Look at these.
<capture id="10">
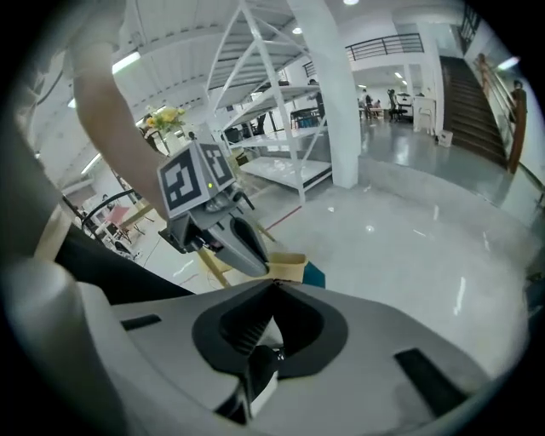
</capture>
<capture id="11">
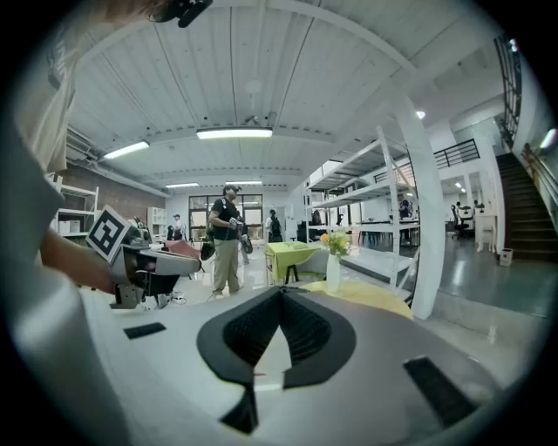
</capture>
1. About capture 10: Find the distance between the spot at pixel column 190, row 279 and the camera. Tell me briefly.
About 0.92 m from the camera.
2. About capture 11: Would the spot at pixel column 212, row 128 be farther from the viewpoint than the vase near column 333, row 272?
yes
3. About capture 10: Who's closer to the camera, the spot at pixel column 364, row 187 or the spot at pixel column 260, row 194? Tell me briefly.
The spot at pixel column 364, row 187 is in front.
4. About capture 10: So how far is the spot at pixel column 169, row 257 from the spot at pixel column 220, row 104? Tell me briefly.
Straight line: 2.44 m.
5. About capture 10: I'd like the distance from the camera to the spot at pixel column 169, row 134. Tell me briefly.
Roughly 0.46 m.
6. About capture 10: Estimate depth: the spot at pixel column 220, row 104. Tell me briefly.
Roughly 1.69 m.
